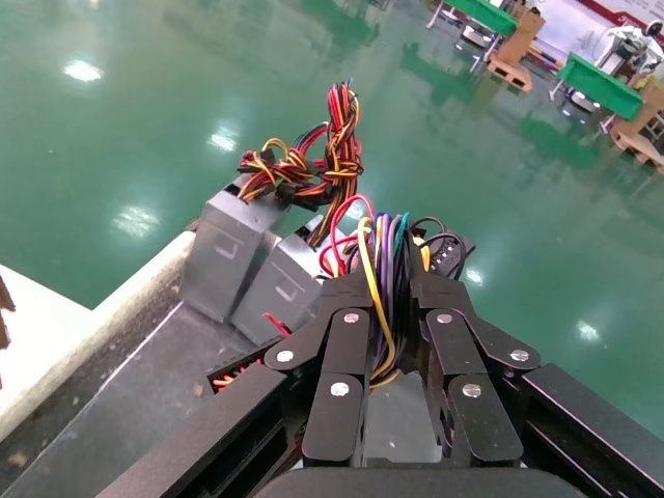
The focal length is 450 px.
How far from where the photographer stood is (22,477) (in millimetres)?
376

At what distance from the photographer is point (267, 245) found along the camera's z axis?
481 millimetres

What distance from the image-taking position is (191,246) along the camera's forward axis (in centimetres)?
51.4

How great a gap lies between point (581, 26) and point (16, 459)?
5.59 m

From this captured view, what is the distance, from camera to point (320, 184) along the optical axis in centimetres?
46.9

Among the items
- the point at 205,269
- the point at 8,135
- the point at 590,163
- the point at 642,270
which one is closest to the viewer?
the point at 205,269

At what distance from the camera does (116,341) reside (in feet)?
1.57

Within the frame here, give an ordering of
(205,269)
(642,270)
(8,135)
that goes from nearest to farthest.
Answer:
(205,269) < (8,135) < (642,270)

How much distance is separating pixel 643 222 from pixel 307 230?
12.510 ft

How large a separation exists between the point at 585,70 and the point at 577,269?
2646 mm

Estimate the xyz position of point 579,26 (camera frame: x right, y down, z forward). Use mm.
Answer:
(2561, -2304, 4514)

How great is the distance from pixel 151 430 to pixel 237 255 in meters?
0.18

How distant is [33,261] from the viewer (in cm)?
139.4

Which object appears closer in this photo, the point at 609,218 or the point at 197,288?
the point at 197,288

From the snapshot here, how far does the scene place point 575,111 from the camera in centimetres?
463.5

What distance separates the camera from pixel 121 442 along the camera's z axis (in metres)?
0.42

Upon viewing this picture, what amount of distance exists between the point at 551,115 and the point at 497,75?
0.66 meters

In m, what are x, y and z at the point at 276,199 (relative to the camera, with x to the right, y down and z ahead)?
(-0.060, -0.054, 0.507)

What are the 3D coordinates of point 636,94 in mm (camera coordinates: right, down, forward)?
(2983, -1511, 4231)

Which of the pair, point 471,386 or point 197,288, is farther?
point 197,288

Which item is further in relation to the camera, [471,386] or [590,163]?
[590,163]

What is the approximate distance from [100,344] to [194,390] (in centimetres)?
10.2

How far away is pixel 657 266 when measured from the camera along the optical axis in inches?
117.01
